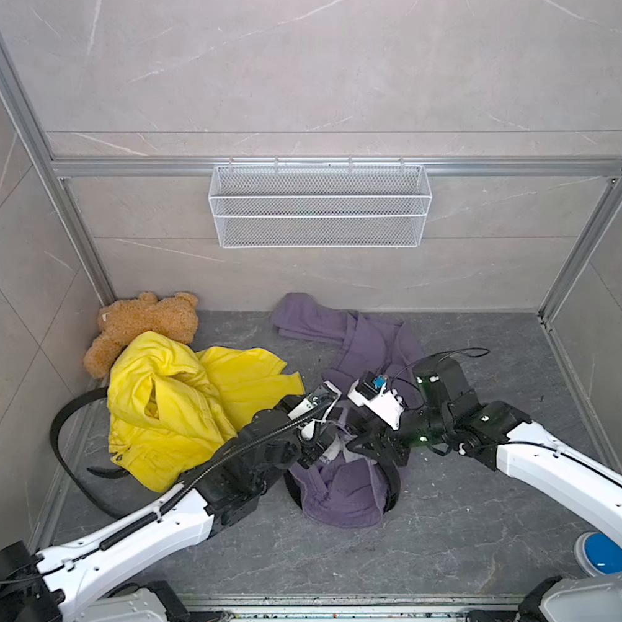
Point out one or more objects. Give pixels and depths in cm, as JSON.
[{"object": "brown teddy bear", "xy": [177, 317], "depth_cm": 108.8}, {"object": "white wire mesh basket", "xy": [263, 214], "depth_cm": 95.1}]
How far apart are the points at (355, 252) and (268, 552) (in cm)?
70.3
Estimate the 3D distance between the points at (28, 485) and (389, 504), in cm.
70.6
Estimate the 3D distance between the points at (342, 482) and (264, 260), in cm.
57.6
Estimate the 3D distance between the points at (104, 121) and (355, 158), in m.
0.497
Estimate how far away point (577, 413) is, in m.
1.067
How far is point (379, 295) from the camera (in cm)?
122.9
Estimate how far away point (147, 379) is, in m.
0.876
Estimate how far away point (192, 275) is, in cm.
117.2
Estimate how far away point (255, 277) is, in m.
1.175
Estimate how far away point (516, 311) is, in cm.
125.5
